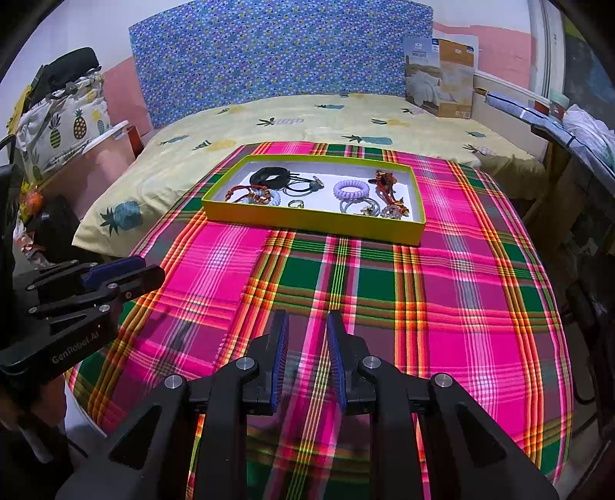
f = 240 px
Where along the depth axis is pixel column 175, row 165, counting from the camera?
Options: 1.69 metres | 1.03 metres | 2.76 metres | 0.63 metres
0.63 metres
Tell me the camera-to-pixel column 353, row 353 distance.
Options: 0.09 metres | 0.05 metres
0.09 metres
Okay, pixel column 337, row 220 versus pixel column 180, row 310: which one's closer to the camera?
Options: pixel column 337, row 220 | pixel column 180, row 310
pixel column 180, row 310
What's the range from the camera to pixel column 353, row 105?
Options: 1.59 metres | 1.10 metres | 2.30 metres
1.10 metres
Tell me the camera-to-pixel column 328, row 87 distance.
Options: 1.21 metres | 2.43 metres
1.21 metres
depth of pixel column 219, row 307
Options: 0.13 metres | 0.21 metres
0.21 metres
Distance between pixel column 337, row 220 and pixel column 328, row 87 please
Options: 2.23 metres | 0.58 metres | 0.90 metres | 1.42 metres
1.42 metres
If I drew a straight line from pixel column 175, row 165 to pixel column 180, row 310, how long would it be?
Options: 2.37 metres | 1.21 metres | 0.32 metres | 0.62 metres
0.62 metres
